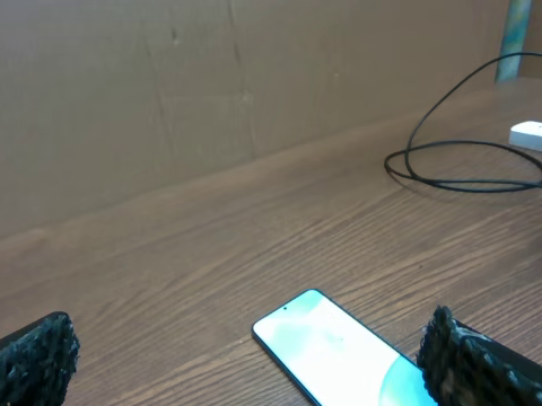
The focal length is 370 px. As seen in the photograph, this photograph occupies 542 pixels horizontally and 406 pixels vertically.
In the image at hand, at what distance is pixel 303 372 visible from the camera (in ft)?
0.890

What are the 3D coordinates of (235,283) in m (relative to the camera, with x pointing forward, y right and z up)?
(0.379, -0.037, -0.083)

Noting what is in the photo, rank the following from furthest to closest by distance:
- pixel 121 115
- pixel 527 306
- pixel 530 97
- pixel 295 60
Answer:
1. pixel 530 97
2. pixel 295 60
3. pixel 121 115
4. pixel 527 306

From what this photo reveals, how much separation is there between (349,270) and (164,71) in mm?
407

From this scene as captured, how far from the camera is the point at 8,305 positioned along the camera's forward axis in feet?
1.279

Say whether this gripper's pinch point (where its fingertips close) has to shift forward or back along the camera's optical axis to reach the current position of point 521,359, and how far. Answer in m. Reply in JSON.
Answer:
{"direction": "back", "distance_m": 0.023}

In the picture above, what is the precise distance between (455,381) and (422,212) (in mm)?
394

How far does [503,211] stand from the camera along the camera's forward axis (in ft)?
1.428

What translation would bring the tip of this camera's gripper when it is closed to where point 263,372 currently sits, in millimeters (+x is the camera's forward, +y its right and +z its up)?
(188, -1, -98)

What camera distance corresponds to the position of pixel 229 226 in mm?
482

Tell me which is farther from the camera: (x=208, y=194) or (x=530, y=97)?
(x=530, y=97)

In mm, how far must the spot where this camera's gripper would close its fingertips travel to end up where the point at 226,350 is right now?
231

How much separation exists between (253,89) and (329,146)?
174 mm

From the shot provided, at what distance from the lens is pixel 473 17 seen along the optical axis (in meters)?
0.810

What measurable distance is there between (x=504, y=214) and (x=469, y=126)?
31.0 centimetres

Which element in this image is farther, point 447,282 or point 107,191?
point 107,191

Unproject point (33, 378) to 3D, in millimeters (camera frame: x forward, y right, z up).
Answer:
(77, -52, -38)

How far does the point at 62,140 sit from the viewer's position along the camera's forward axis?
52.2cm

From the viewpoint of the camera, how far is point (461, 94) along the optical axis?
2.846 feet

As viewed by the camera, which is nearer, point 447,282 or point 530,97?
point 447,282

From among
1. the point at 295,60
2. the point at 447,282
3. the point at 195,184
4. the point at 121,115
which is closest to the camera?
the point at 447,282

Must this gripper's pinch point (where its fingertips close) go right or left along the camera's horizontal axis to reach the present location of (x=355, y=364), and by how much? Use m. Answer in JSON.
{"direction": "right", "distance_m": 0.067}

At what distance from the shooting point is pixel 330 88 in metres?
0.705

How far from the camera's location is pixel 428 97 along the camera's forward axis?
829mm

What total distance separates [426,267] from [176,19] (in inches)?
18.95

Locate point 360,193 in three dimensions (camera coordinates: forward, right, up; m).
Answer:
(0.516, 0.124, 0.013)

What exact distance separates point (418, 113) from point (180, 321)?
66.8cm
